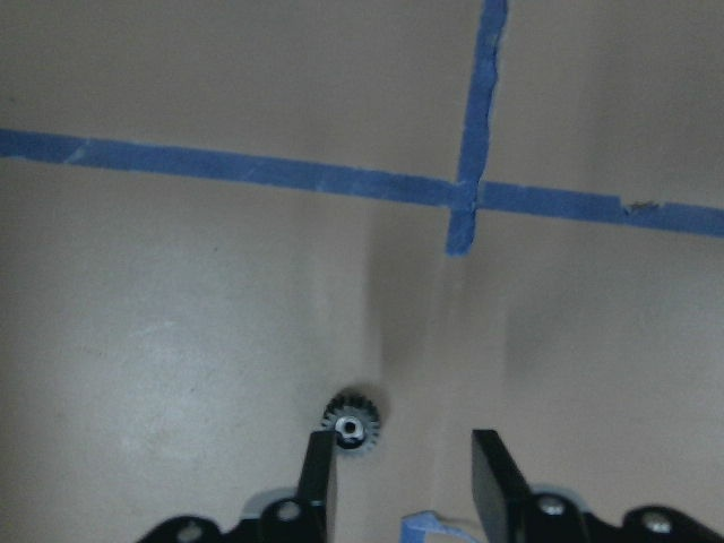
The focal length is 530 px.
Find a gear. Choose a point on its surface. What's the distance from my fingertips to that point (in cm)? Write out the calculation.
Where the fingertips would meet: pixel (403, 460), depth ≈ 16.0 cm
Gear: pixel (351, 415), depth ≈ 19.6 cm
Forward = object depth - fingertip depth = 19.6 - 16.0 = 3.6 cm
Right of the fingertips ≈ -1.7 cm
Down from the fingertips ≈ -0.4 cm
Total distance = √(forward² + right² + down²) = √(3.6² + (-1.7)² + (-0.4)²) = 4.0 cm
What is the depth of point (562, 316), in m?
0.195
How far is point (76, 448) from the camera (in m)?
0.203
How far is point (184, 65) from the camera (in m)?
0.183
